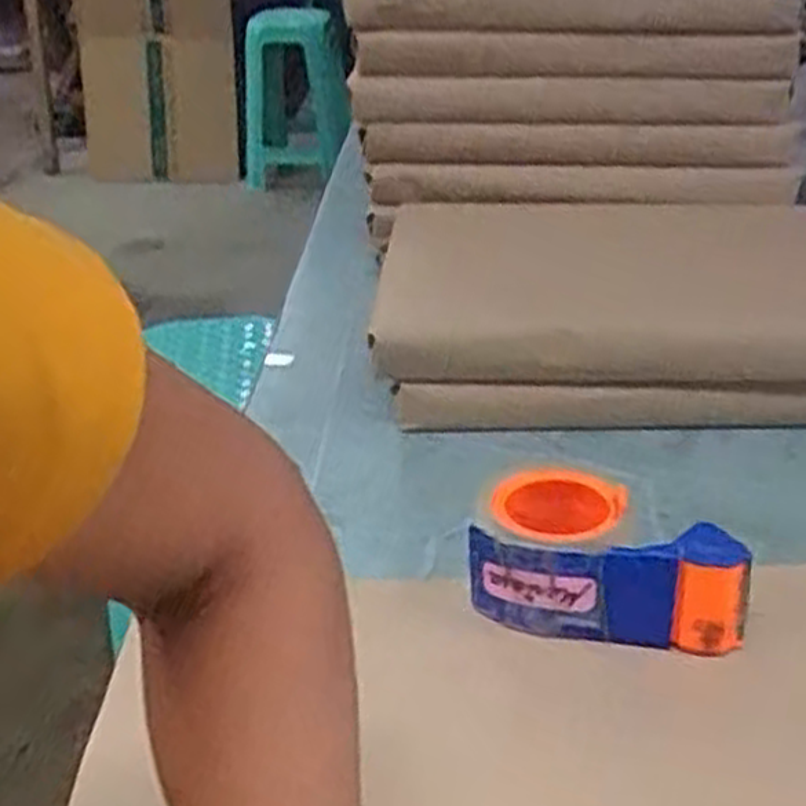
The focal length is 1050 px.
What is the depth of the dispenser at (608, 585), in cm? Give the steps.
Edge pixels: (467, 538), (751, 572)
Real size: about 16.1 cm
Apparent size = sqrt((751 - 467)^2 + (572 - 538)^2) = 286 px
Depth = focal length * real size / apparent size = 1050 * 16.1 / 286 = 59.1 cm
